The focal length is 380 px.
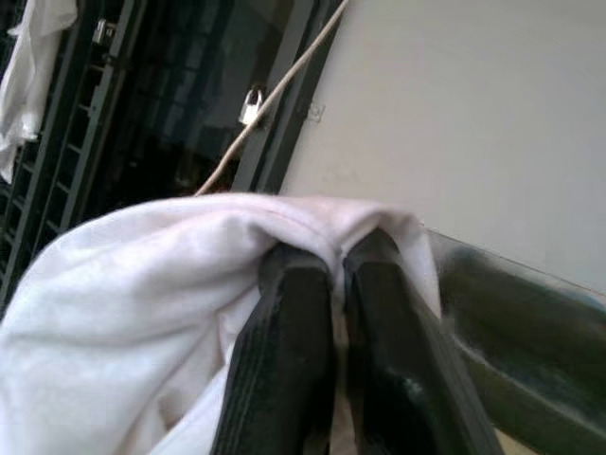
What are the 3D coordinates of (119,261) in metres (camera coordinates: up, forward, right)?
(-0.009, 0.089, -0.043)

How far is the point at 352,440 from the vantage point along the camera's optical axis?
2.94 inches

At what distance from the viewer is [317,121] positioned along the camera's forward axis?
0.839m

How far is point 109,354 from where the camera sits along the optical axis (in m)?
0.091

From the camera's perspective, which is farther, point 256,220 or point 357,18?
point 357,18

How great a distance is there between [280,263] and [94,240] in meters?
0.061

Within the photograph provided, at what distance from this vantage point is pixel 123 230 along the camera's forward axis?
4.07 inches

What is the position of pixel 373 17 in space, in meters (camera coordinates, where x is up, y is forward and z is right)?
(0.441, 0.821, 0.151)

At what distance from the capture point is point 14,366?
0.096m

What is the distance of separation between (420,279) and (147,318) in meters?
0.065

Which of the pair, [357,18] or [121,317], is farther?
[357,18]

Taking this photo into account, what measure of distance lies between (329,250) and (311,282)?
11 millimetres

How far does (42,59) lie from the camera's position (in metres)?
1.196

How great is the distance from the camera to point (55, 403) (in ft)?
0.301

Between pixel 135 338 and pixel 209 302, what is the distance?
1.9 cm

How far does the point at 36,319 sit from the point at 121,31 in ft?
4.142

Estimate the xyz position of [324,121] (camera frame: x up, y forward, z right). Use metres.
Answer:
(0.219, 0.832, 0.046)

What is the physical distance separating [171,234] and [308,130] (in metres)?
0.789

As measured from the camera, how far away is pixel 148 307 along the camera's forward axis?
3.38 inches

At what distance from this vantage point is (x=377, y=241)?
0.273ft
